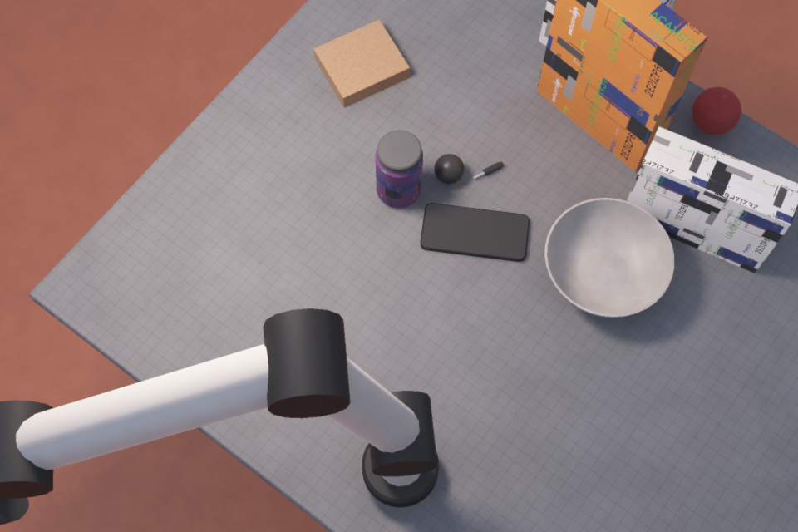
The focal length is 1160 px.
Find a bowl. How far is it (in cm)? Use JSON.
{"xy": [609, 257], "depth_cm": 160.4}
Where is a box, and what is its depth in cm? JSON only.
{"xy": [714, 199], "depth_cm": 148.4}
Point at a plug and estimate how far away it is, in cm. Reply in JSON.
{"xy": [490, 169], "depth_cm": 164.9}
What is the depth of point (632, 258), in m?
1.602
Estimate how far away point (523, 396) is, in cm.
153.0
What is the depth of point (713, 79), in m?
2.677
